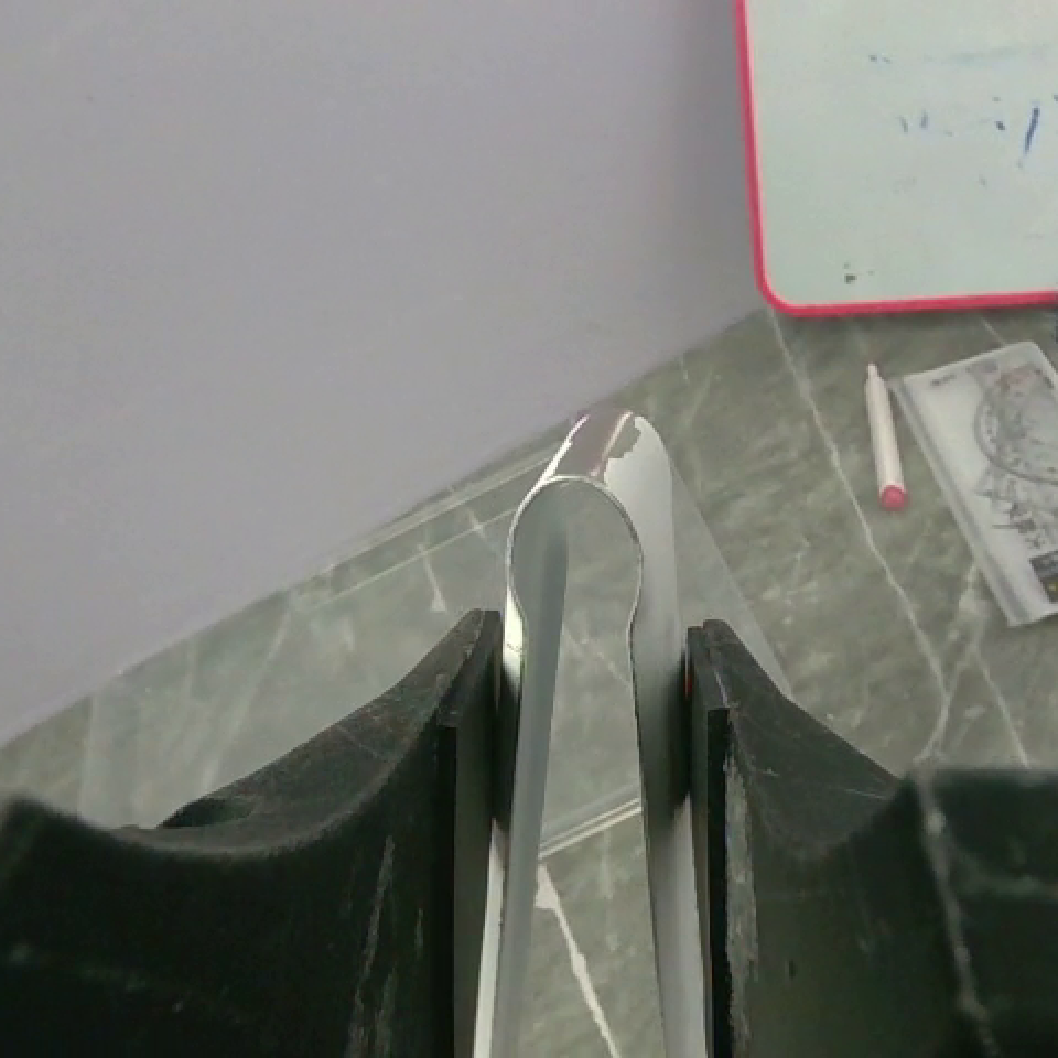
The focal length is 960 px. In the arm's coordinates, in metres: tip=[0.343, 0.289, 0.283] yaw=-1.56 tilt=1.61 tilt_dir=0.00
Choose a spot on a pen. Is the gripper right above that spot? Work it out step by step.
Pen: pixel (887, 435)
Where the gripper would land: (602, 644)
Offset right in the image ≈ 0.051 m
Offset up in the image ≈ 0.299 m
Image right, in the arm's axes = (cos(yaw), sin(yaw)) = (cos(-1.56), sin(-1.56)) = (0.011, -1.000)
Image up, in the arm's axes = (-sin(yaw), cos(yaw)) = (1.000, 0.011)
Move = offset right * image right + offset up * image up = 0.051 * (0.011, -1.000) + 0.299 * (1.000, 0.011) = (0.300, -0.048) m
Target = tip + move = (0.343, 0.289) + (0.300, -0.048) = (0.643, 0.241) m
Distance to move = sqrt(0.300^2 + (-0.048)^2) = 0.304 m
Lined up (within 0.02 m)? 0.304 >= 0.02, so no
